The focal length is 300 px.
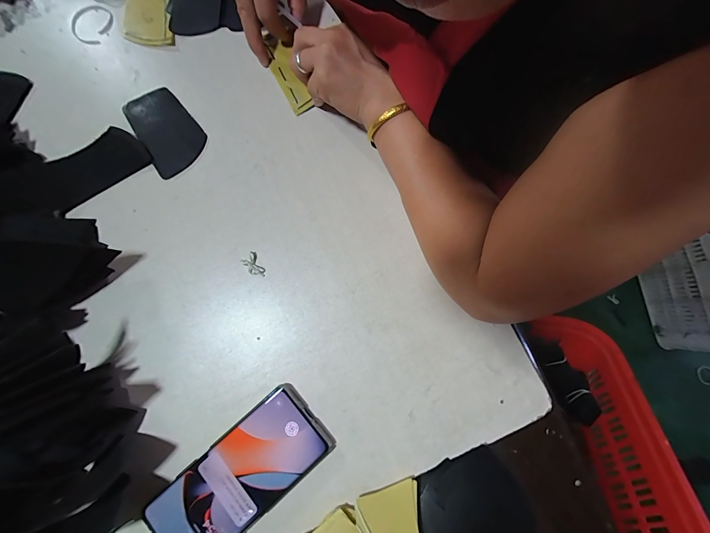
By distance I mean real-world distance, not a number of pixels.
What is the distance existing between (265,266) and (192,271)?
0.255 feet

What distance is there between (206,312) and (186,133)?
20.9cm

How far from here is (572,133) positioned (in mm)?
167

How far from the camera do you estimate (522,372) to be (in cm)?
29.4

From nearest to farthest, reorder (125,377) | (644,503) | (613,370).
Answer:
(125,377), (644,503), (613,370)

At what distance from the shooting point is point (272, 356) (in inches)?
12.11

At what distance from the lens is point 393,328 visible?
308 mm

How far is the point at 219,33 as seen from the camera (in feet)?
1.21

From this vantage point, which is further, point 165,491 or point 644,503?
point 644,503

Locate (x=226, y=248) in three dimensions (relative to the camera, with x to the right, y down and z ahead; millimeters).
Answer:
(-140, -19, 330)

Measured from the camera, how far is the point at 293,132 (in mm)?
352

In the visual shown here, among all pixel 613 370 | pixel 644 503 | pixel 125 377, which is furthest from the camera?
pixel 613 370

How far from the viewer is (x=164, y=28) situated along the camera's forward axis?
370 mm

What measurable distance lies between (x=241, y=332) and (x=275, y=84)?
0.942 feet

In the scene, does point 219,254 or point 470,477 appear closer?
point 470,477

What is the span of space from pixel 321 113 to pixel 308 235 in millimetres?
145

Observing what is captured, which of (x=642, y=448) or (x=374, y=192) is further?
(x=642, y=448)

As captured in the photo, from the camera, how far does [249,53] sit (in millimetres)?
366

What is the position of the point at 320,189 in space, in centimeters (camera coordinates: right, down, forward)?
(-3.9, -8.6, 34.1)

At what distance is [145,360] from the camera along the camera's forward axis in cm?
30.9

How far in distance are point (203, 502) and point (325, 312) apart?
0.649 ft

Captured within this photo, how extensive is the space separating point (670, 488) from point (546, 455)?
423mm

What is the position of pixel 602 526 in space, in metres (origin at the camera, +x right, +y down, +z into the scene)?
(0.221, 0.232, 0.272)
